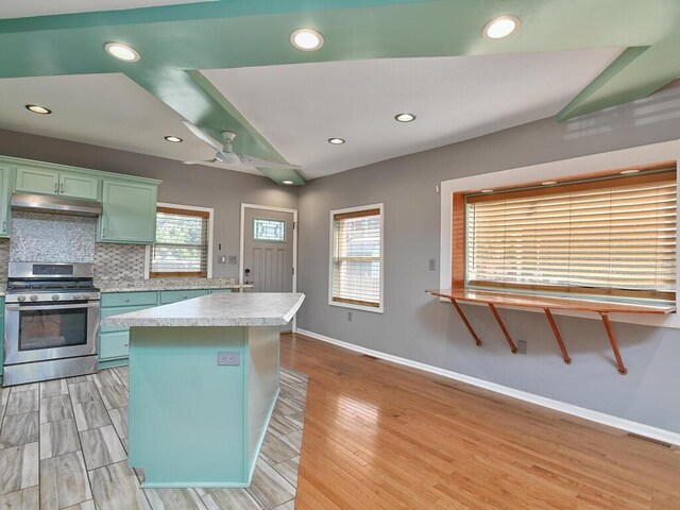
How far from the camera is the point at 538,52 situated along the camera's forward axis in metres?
2.11

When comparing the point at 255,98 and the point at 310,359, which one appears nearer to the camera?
the point at 255,98

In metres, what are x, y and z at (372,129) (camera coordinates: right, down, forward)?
(0.32, -1.24, 3.42)

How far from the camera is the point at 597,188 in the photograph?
9.33ft

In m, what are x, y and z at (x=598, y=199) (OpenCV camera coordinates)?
(2.12, -0.46, 2.84)

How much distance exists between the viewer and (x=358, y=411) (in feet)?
9.34

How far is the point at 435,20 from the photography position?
1.67 metres

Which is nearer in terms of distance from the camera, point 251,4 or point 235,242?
point 251,4

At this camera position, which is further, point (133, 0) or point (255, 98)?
point (255, 98)

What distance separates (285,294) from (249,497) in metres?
1.48

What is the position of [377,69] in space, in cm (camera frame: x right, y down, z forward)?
(26, -126, 235)

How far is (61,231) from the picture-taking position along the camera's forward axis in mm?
3811

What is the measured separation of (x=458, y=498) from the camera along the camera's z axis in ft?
5.93

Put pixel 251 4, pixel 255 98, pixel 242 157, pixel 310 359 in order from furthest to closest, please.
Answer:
pixel 310 359
pixel 242 157
pixel 255 98
pixel 251 4

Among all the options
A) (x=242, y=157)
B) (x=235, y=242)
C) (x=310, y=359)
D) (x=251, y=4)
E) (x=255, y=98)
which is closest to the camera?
(x=251, y=4)

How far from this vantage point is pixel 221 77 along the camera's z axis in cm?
242

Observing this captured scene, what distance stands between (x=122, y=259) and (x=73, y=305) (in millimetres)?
835

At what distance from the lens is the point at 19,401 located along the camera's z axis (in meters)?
2.91

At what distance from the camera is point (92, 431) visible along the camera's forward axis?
242 cm

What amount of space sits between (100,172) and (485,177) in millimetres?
4092

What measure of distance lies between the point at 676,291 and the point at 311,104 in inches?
119

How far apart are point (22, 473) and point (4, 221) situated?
2.57 metres

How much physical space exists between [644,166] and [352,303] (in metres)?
3.43
